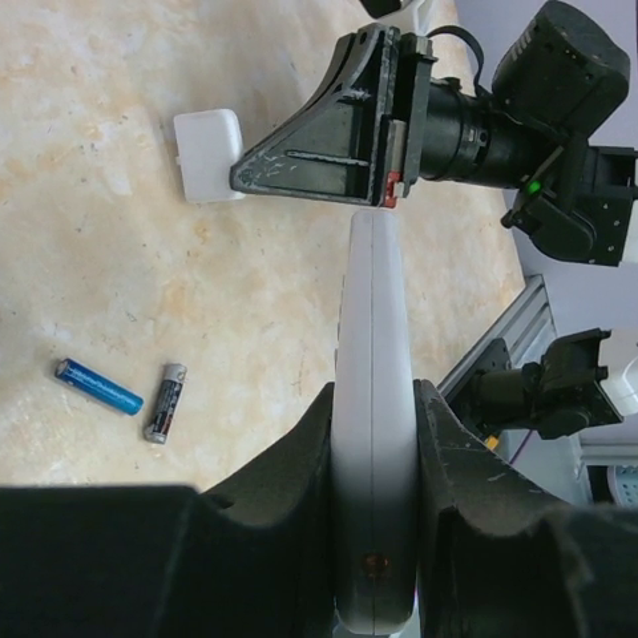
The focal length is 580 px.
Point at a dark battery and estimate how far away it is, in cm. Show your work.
Location: (157, 428)
Edge pixels: (153, 441), (178, 364)
Span in the image = sqrt((178 - 153)^2 + (441 - 364)^2) = 81 px
Actual span ≈ 4.2 cm
Depth = focal length * actual span / span in the image = 580 * 4.2 / 81 = 30.1 cm
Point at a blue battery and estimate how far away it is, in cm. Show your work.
Location: (71, 372)
Edge pixels: (58, 365), (140, 408)
Span in the image = sqrt((140 - 58)^2 + (408 - 365)^2) = 93 px
Actual span ≈ 4.3 cm
Depth = focal length * actual span / span in the image = 580 * 4.3 / 93 = 26.8 cm
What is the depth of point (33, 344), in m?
0.255
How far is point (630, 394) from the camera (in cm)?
49.1
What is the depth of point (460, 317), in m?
0.619
